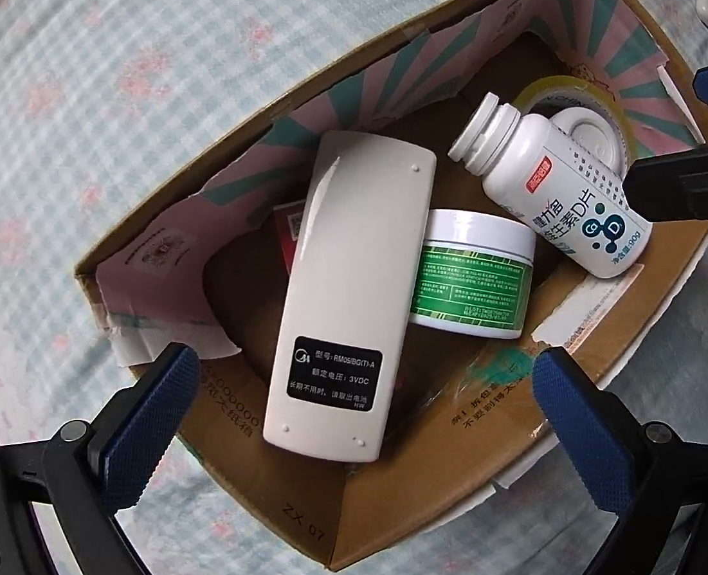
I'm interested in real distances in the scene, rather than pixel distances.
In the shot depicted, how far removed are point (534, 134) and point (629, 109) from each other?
0.118m

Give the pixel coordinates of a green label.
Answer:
(471, 286)

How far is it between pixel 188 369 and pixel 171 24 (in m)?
0.251

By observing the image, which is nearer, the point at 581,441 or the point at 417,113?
the point at 581,441

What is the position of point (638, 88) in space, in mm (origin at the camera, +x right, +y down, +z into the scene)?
(181, -122, 178)

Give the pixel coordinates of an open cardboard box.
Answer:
[420, 511]

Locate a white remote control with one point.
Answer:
(349, 292)

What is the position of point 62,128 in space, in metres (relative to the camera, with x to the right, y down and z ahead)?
(-0.220, -0.112, 0.217)

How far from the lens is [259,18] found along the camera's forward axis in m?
0.215

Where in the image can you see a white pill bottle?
[555,183]

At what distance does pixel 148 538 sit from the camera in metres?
0.225

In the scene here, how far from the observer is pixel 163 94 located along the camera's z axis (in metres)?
0.219

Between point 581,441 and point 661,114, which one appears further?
point 661,114

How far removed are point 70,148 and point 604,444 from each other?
1.078 ft

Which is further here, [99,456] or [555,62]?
[555,62]

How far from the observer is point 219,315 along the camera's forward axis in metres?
0.224

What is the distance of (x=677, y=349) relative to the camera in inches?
8.87

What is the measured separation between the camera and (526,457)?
0.410 feet

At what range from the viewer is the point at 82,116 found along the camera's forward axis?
0.218 metres

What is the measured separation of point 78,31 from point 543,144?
0.346m

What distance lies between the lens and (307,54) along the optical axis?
216mm
